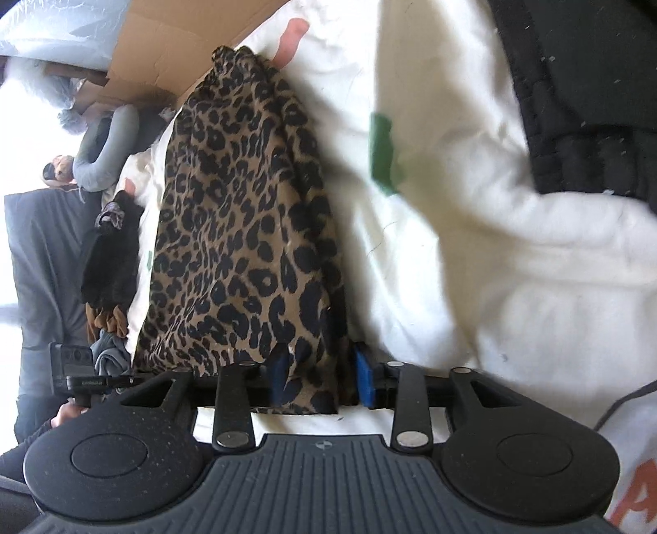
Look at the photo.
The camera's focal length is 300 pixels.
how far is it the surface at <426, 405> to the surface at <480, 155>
Approximately 9.6 cm

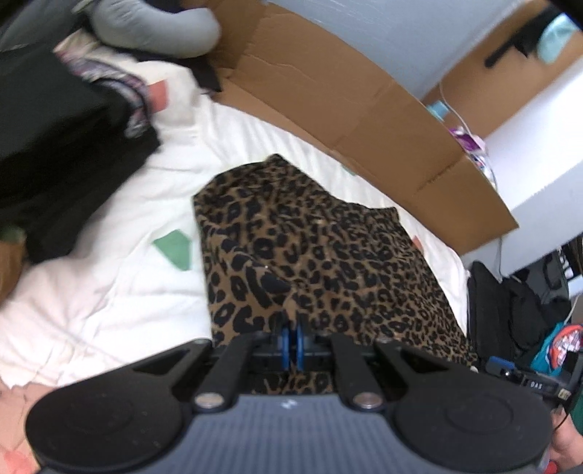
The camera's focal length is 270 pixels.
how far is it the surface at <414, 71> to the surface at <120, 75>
Approximately 50.1 cm

